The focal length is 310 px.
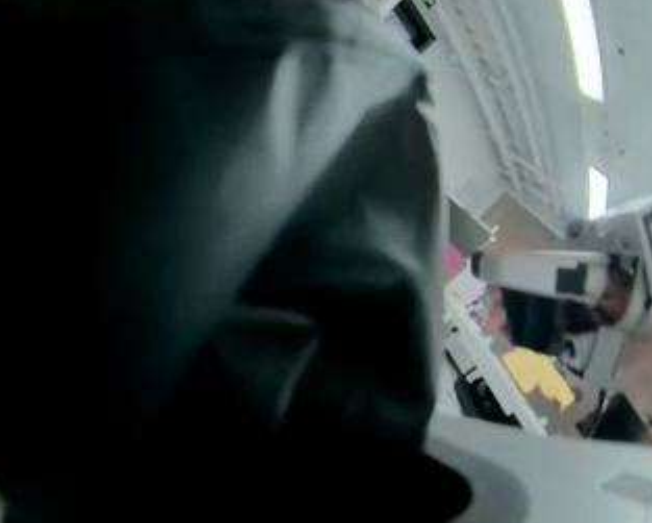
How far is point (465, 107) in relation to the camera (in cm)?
431.0

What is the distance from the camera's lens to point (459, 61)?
3635 mm

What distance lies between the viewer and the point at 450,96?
4.09 m

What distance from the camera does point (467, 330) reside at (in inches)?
92.10

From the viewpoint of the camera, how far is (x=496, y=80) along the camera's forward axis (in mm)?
3495

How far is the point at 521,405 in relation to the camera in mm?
1907

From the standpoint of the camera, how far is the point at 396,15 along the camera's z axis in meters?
3.16

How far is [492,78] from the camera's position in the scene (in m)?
3.54
